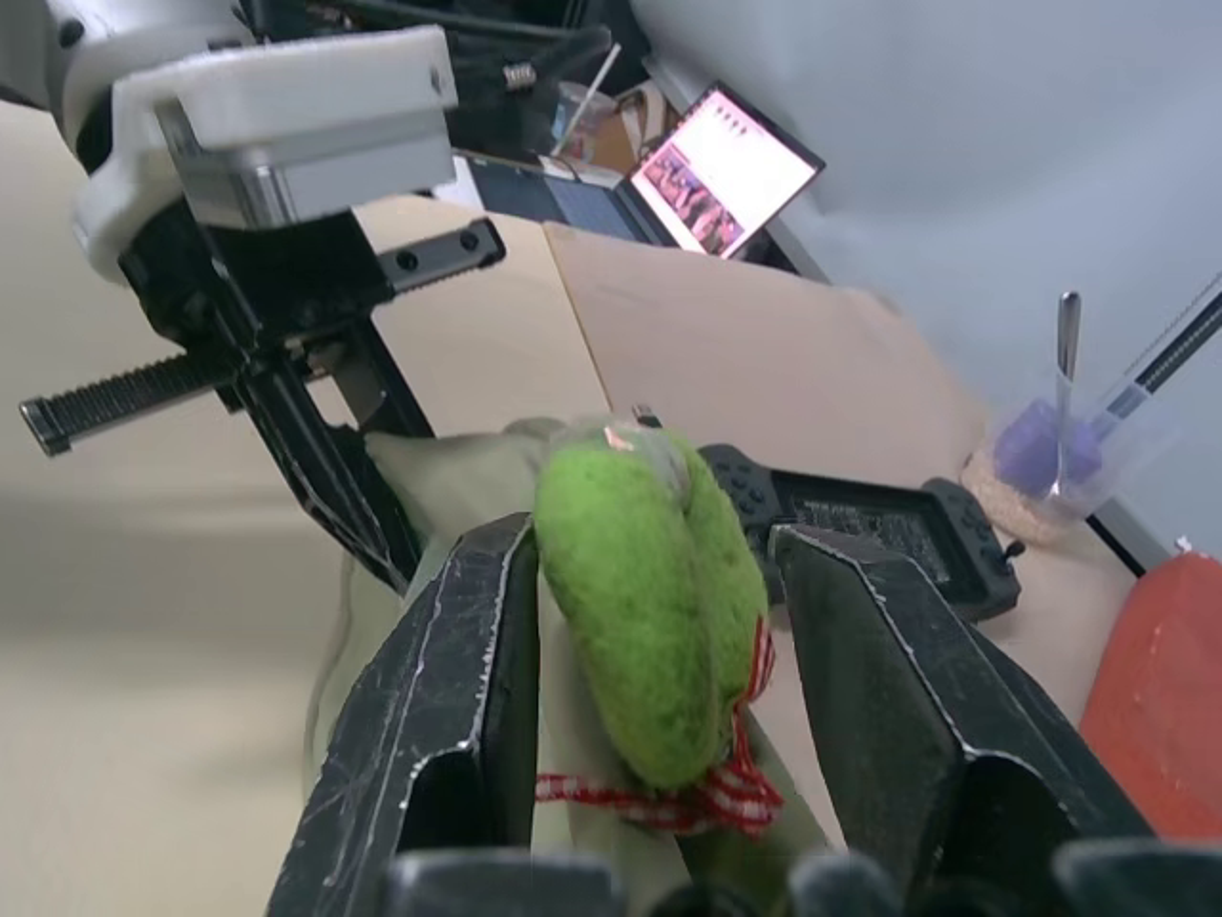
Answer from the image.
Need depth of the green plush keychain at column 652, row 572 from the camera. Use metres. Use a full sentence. The camera sees the green plush keychain at column 652, row 572 at a depth of 0.083 m.
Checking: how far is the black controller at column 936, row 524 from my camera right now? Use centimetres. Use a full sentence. Seen from the camera, the black controller at column 936, row 524 lies at a depth of 45.8 cm.
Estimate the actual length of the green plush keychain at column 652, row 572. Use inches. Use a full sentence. The estimated length of the green plush keychain at column 652, row 572 is 2.0 in.
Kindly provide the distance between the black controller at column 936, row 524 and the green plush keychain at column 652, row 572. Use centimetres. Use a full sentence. The distance from the black controller at column 936, row 524 to the green plush keychain at column 652, row 572 is 42.4 cm.
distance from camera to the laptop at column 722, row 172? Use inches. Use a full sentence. From the lens, the laptop at column 722, row 172 is about 40.4 in away.
